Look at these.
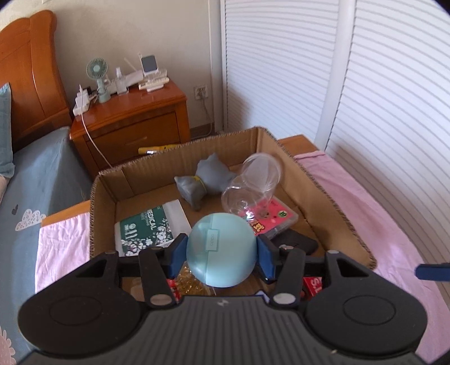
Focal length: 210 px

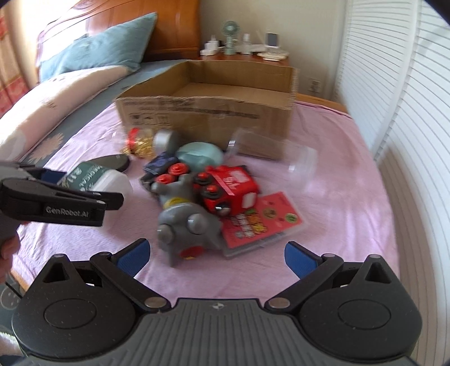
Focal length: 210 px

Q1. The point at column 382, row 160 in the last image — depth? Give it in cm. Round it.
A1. 47

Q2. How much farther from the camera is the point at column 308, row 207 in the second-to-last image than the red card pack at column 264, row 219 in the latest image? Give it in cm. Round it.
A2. 4

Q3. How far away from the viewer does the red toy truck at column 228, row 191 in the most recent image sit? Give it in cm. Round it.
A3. 18

